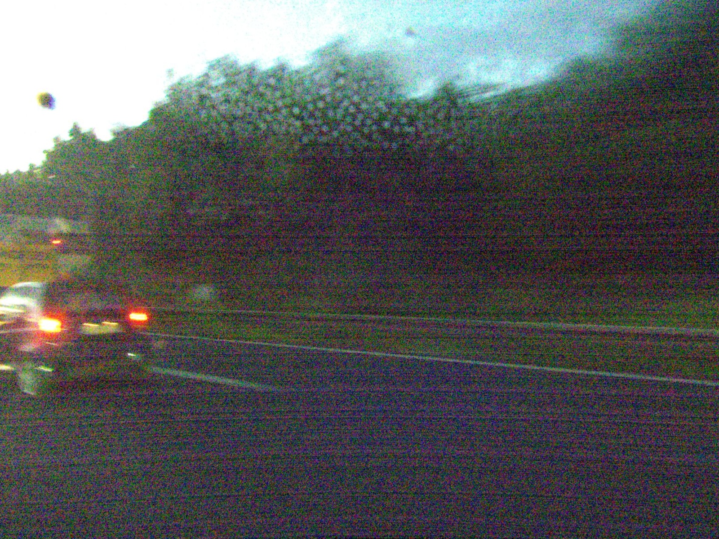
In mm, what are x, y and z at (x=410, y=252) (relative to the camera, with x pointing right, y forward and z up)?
(1794, 15371, 558)

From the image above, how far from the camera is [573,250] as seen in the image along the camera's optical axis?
1324cm

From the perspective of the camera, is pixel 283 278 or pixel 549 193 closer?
pixel 549 193

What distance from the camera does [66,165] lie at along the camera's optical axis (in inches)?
1387

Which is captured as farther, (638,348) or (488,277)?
(488,277)

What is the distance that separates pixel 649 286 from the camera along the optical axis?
452 inches

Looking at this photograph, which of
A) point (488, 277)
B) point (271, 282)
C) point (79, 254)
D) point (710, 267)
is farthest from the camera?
point (79, 254)

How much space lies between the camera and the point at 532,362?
7957 mm

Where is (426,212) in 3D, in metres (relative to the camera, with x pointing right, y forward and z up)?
(2.47, 16.16, 2.00)

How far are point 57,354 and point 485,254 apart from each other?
13.0m

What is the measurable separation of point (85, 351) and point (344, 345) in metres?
6.05

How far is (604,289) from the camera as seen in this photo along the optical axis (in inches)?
472

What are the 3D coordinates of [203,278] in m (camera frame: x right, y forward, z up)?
(-7.39, 21.32, -0.41)

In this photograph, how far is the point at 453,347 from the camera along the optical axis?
996 centimetres

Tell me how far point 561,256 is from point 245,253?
17097 millimetres

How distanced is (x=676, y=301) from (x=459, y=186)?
7971 mm

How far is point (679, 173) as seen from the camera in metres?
11.2

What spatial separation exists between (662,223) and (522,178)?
458 centimetres

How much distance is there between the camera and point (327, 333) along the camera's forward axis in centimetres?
1295

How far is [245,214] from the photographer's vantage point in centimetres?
2582

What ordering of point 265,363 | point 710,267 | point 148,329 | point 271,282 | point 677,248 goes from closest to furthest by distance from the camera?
point 148,329 → point 265,363 → point 710,267 → point 677,248 → point 271,282

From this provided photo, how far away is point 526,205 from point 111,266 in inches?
936

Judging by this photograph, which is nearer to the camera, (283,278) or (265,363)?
(265,363)
